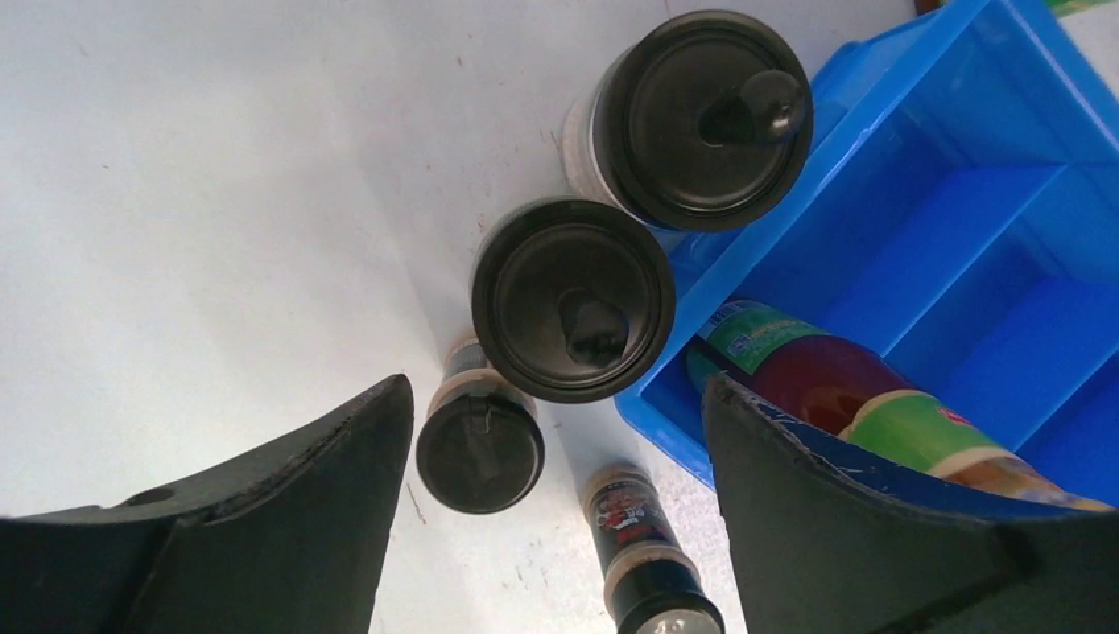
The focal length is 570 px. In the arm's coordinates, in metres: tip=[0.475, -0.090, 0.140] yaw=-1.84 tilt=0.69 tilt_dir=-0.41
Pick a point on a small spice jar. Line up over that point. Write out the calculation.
Small spice jar: pixel (479, 451)
Where the gripper would land: (549, 364)
Gap right in the image ≈ -0.021 m
Gap up in the image ≈ -0.029 m
Image right, in the arm's axes = (cos(yaw), sin(yaw)) = (cos(-1.84), sin(-1.84)) = (-0.266, -0.964)
Image up, in the arm's axes = (-sin(yaw), cos(yaw)) = (0.964, -0.266)
Move = gap right * image right + gap up * image up = -0.021 * (-0.266, -0.964) + (-0.029) * (0.964, -0.266) = (-0.022, 0.028) m
Target = tip + move = (0.475, -0.090) + (-0.022, 0.028) = (0.453, -0.062) m
Length of the move = sqrt((-0.022)^2 + 0.028^2) = 0.036 m
Already lined up (within 0.02 m)? 0.036 >= 0.02, so no
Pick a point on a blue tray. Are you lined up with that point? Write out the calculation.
Blue tray: pixel (924, 173)
Where the gripper would land: (549, 364)
Gap right in the image ≈ 0.198 m
Gap up in the image ≈ 0.062 m
Image right, in the arm's axes = (cos(yaw), sin(yaw)) = (cos(-1.84), sin(-1.84)) = (-0.266, -0.964)
Image up, in the arm's axes = (-sin(yaw), cos(yaw)) = (0.964, -0.266)
Move = gap right * image right + gap up * image up = 0.198 * (-0.266, -0.964) + 0.062 * (0.964, -0.266) = (0.007, -0.207) m
Target = tip + move = (0.475, -0.090) + (0.007, -0.207) = (0.482, -0.297) m
Length of the move = sqrt(0.007^2 + (-0.207)^2) = 0.207 m
Lined up (within 0.02 m)? 0.207 >= 0.02, so no
